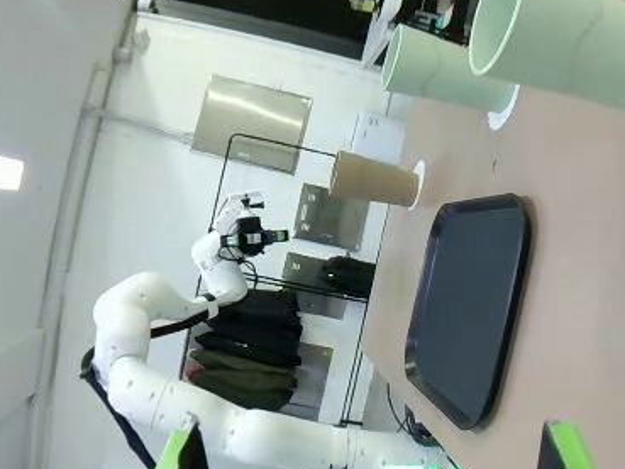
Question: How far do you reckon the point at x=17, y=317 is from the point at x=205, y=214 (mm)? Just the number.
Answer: 1570

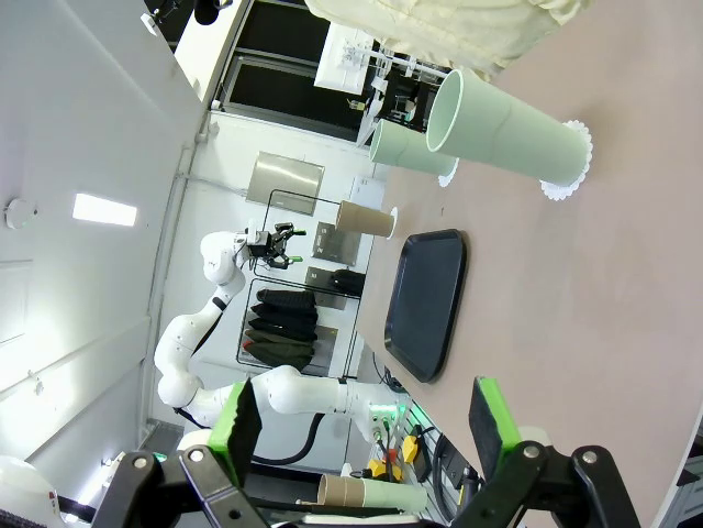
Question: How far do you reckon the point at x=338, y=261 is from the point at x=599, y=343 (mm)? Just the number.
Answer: 4323

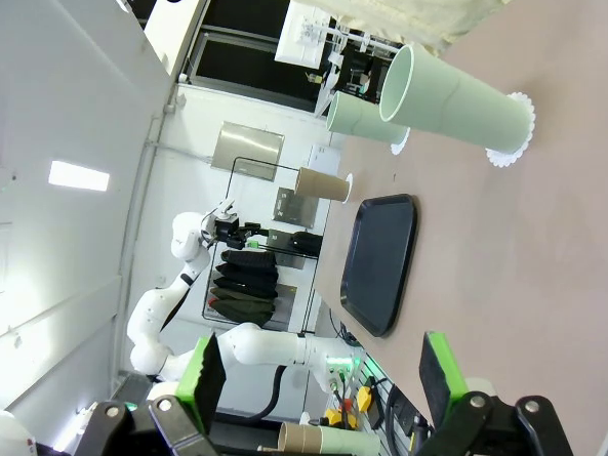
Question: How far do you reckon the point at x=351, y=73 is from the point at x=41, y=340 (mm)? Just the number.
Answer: 3419

